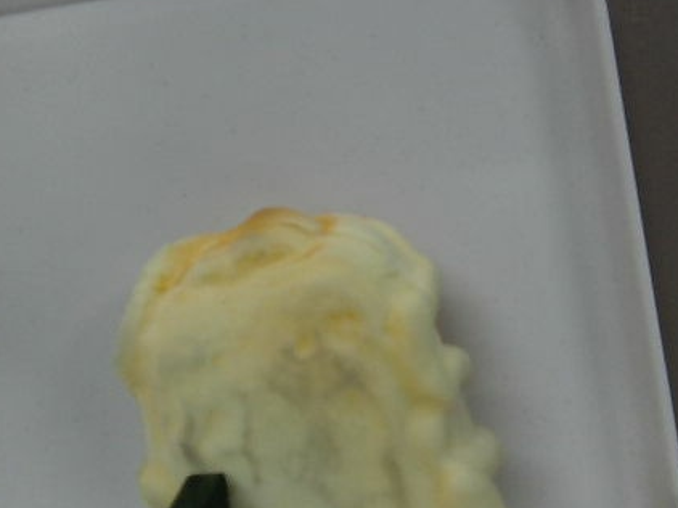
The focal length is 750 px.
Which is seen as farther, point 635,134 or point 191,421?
point 635,134

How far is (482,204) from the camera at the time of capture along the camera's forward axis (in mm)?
170

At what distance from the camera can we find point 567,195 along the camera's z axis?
16.9 cm

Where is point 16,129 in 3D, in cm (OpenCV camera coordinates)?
(-7.3, -2.9, 17.5)

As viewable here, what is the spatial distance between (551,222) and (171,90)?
0.304ft

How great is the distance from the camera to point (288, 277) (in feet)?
0.45

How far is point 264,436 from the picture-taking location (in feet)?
0.45

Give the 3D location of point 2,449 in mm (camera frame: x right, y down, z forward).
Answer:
(-78, 45, 181)

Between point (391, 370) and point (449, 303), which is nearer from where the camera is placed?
point (391, 370)

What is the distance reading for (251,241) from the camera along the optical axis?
0.14m

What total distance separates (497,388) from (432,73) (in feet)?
0.24

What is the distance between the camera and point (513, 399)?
173 millimetres

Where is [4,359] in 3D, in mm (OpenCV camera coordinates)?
(-77, 24, 180)

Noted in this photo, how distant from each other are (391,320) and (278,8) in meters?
0.08

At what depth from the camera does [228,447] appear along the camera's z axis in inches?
5.44

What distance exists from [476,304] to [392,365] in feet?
0.14

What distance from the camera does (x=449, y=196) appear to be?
0.17 metres

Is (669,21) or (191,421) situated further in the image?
(669,21)

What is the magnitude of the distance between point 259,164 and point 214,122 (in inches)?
0.55

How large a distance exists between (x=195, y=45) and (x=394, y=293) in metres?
0.08

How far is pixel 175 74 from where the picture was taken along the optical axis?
0.17 meters
